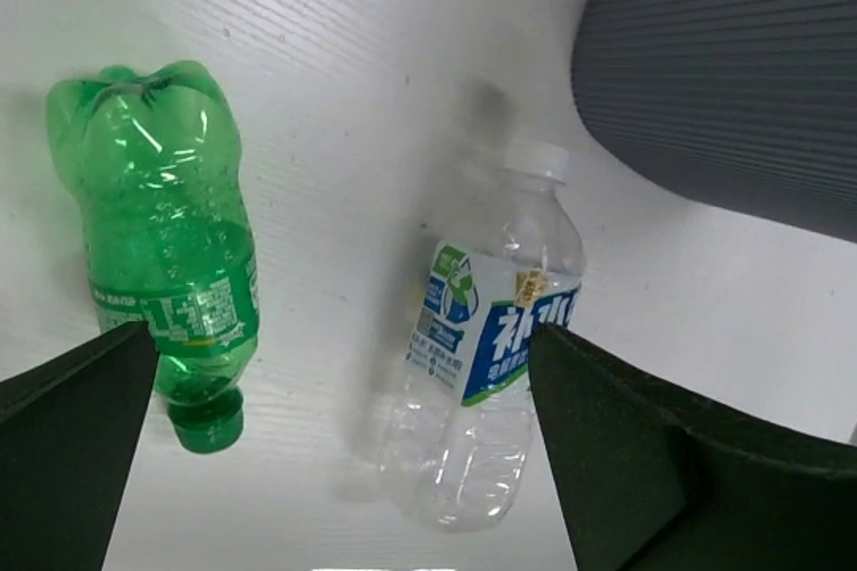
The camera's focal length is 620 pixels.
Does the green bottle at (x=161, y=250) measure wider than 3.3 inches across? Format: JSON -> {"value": false}
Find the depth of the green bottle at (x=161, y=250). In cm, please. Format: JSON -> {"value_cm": 20.8}
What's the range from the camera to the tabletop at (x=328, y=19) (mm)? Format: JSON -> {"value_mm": 271}
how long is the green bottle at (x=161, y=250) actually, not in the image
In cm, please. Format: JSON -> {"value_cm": 16.0}
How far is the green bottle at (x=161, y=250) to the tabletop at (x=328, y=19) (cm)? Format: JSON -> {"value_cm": 13.1}
